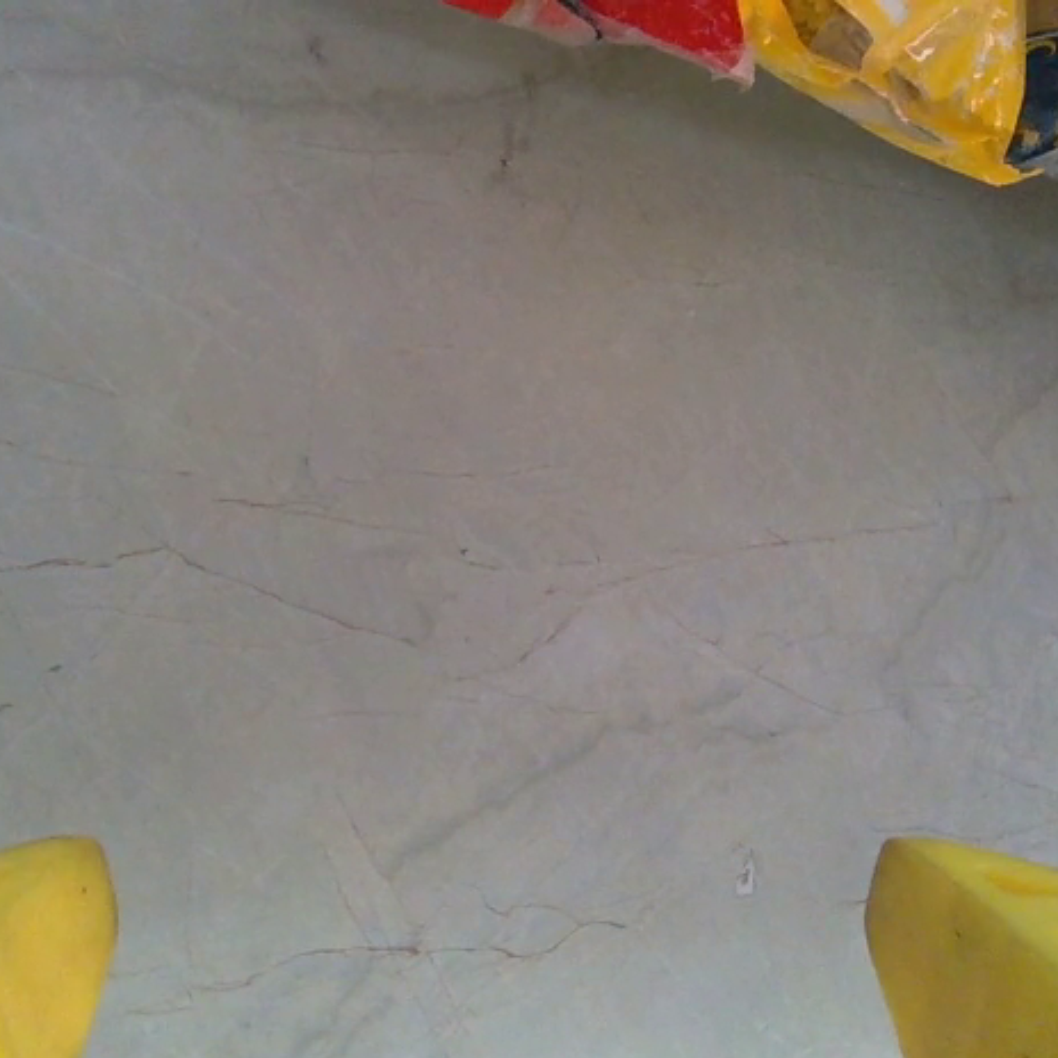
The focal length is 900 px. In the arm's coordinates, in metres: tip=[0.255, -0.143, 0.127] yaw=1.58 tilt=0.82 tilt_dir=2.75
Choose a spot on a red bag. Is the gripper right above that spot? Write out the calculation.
Red bag: at (703, 33)
Going straight down, the gripper lands at: (289, 851)
Error right in the picture ≈ 0.052 m
Error up in the picture ≈ 0.151 m
Picture right, in the arm's axes = (cos(yaw), sin(yaw)) = (cos(1.58), sin(1.58)) = (-0.009, 1.000)
Picture up, in the arm's axes = (-sin(yaw), cos(yaw)) = (-1.000, -0.009)
Move = error right × picture right + error up × picture up = 0.052 × (-0.009, 1.000) + 0.151 × (-1.000, -0.009) = (-0.151, 0.051) m
Target = tip + move = (0.255, -0.143) + (-0.151, 0.051) = (0.104, -0.092) m
Distance to move = √((-0.151)² + 0.051²) = 0.159 m
Lined up (within 0.02 m)? 0.159 ≥ 0.02, so no
